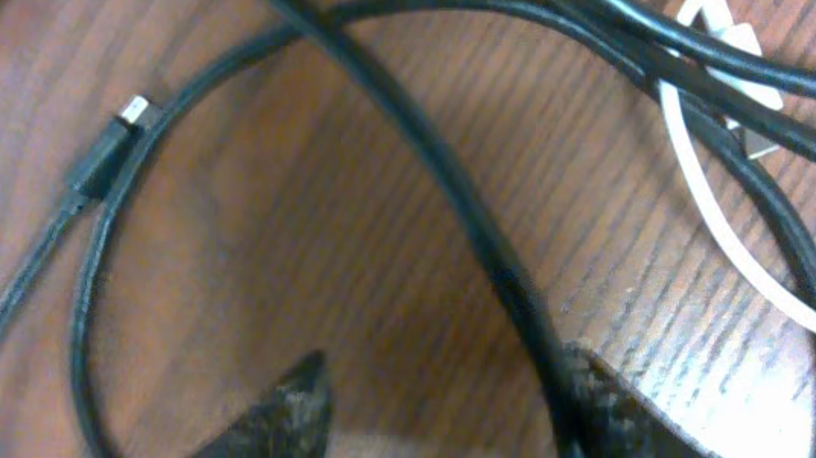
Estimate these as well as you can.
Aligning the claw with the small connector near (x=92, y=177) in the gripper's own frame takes 0.08 meters left and 0.03 meters up.
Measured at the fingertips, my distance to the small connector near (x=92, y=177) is 0.10 meters.
